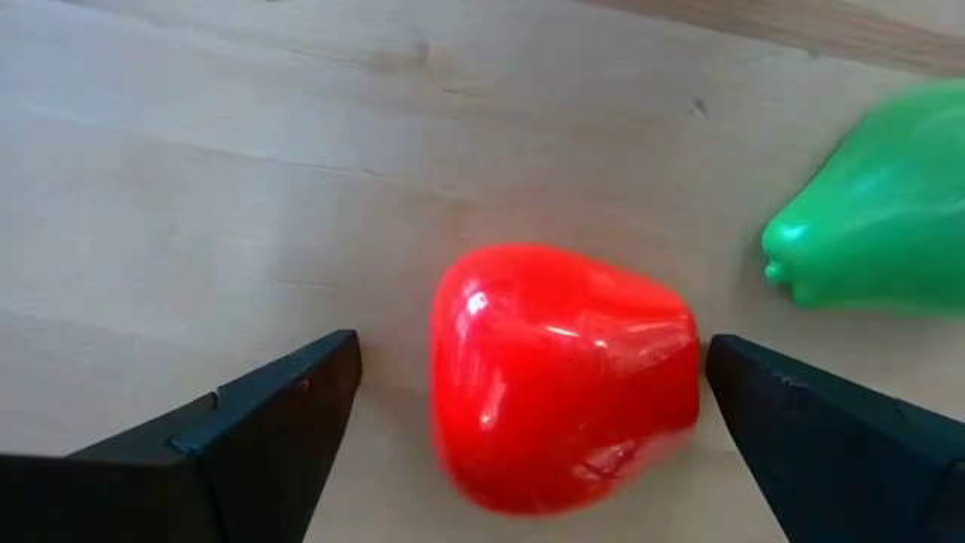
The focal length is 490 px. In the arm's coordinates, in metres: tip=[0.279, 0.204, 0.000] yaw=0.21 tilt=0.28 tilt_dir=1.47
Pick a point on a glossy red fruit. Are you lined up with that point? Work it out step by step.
Glossy red fruit: pixel (566, 376)
Spot straight below the gripper: (530, 360)
Error right in the picture ≈ 0.002 m
Error up in the picture ≈ 0.004 m
Picture right, in the arm's axes = (cos(yaw), sin(yaw)) = (cos(0.21), sin(0.21)) = (0.978, 0.208)
Picture up, in the arm's axes = (-sin(yaw), cos(yaw)) = (-0.208, 0.978)
Move = error right × picture right + error up × picture up = 0.002 × (0.978, 0.208) + 0.004 × (-0.208, 0.978) = (0.001, 0.004) m
Target = tip + move = (0.279, 0.204) + (0.001, 0.004) = (0.280, 0.208) m
Length of the move = √(0.001² + 0.004²) = 0.004 m
Lined up (within 0.02 m)? 0.004 < 0.02, so yes
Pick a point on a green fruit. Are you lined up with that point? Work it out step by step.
Green fruit: pixel (890, 204)
Spot straight below the gripper: (530, 360)
Error right in the picture ≈ 0.060 m
Error up in the picture ≈ 0.033 m
Picture right, in the arm's axes = (cos(yaw), sin(yaw)) = (cos(0.21), sin(0.21)) = (0.978, 0.208)
Picture up, in the arm's axes = (-sin(yaw), cos(yaw)) = (-0.208, 0.978)
Move = error right × picture right + error up × picture up = 0.060 × (0.978, 0.208) + 0.033 × (-0.208, 0.978) = (0.052, 0.045) m
Target = tip + move = (0.279, 0.204) + (0.052, 0.045) = (0.331, 0.249) m
Length of the move = √(0.052² + 0.045²) = 0.069 m
Lined up (within 0.02 m)? 0.069 ≥ 0.02, so no
